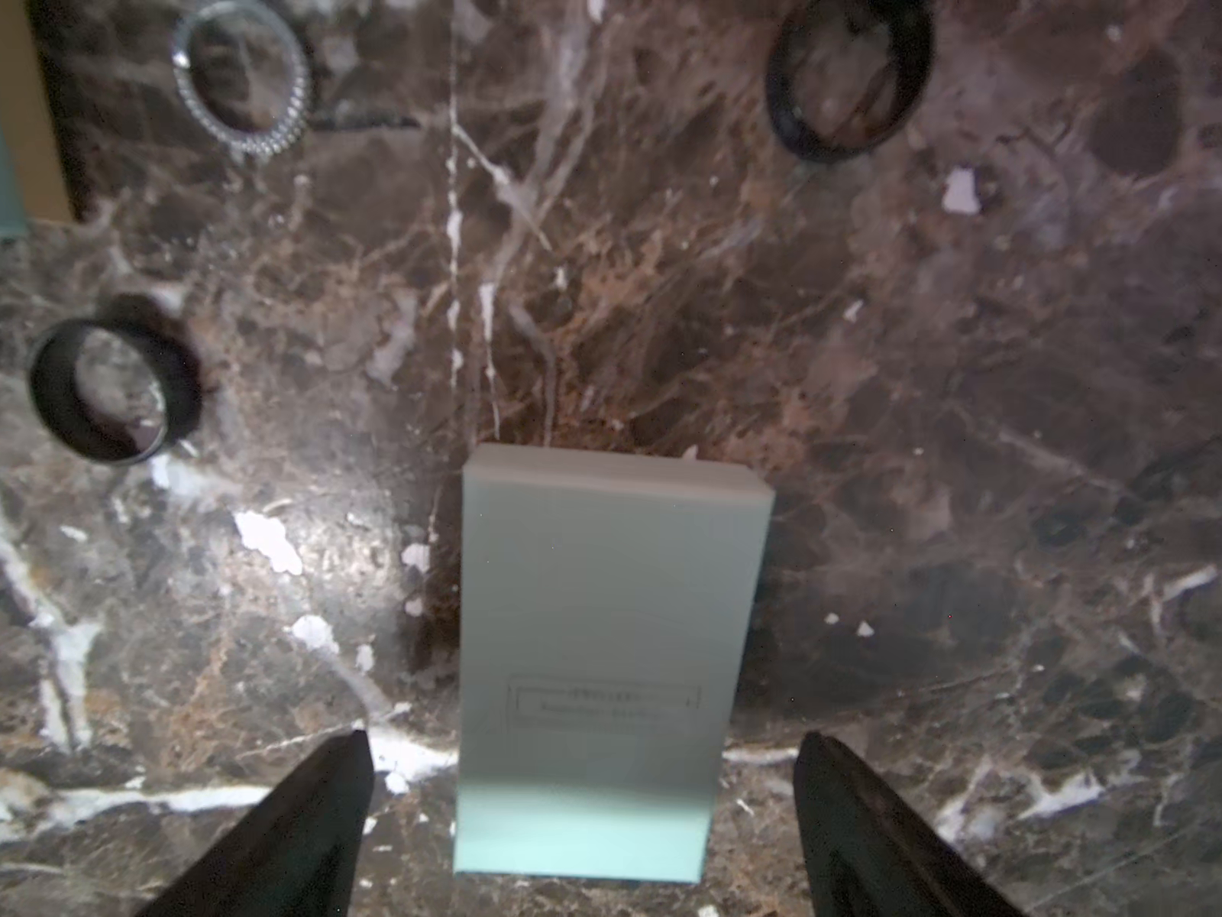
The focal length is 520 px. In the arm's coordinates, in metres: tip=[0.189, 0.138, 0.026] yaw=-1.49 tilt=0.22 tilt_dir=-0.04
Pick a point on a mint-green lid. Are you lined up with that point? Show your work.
Mint-green lid: pixel (606, 634)
Going straight down, the gripper lands at: (581, 757)
Offset right in the image ≈ 0.004 m
Offset up in the image ≈ 0.024 m
Image right, in the arm's axes = (cos(yaw), sin(yaw)) = (cos(-1.49), sin(-1.49)) = (0.081, -0.997)
Image up, in the arm's axes = (-sin(yaw), cos(yaw)) = (0.997, 0.081)
Move = offset right × image right + offset up × image up = 0.004 × (0.081, -0.997) + 0.024 × (0.997, 0.081) = (0.024, -0.002) m
Goal = tip + move = (0.189, 0.138) + (0.024, -0.002) = (0.213, 0.136) m
Distance to move = √(0.024² + (-0.002)²) = 0.024 m
Lined up (within 0.02 m)? 0.024 ≥ 0.02, so no
